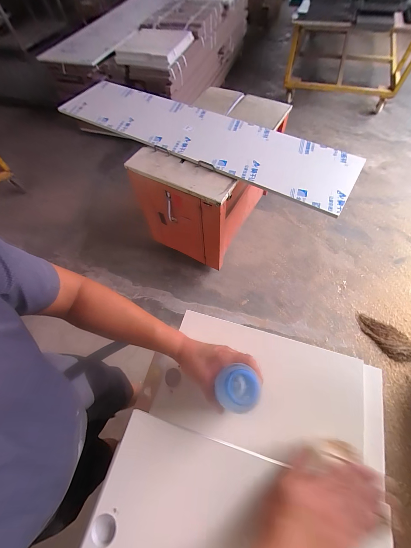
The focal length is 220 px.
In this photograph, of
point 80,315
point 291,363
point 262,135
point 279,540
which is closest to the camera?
point 279,540

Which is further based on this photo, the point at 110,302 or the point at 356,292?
the point at 356,292

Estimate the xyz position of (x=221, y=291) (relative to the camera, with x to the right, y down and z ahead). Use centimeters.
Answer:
(12.1, 13.5, 171.6)

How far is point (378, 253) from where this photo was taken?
1.843 meters

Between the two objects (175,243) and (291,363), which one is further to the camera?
(175,243)

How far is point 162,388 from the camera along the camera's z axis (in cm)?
46.1

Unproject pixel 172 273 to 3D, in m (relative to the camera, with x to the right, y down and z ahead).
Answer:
(-0.270, -0.001, 1.799)

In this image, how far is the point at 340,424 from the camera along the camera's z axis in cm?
43.3

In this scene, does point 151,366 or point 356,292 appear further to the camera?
point 356,292

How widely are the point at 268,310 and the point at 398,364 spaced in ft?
2.896

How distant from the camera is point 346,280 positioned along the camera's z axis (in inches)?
67.90

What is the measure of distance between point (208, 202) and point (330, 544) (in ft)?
3.506

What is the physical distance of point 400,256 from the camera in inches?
72.64

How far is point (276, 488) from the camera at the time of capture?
324 millimetres

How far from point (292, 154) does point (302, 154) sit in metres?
0.052

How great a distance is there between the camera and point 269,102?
143.6 cm

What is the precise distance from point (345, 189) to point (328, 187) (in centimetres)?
8.5

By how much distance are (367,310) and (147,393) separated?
1.683 metres

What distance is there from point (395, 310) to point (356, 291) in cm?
28.2

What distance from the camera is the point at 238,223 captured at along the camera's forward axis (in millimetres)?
1738

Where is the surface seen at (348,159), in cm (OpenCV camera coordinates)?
(71.7, -57.5, 111.3)

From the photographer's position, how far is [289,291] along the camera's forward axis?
168.9 cm

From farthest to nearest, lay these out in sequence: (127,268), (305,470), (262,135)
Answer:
1. (127,268)
2. (262,135)
3. (305,470)
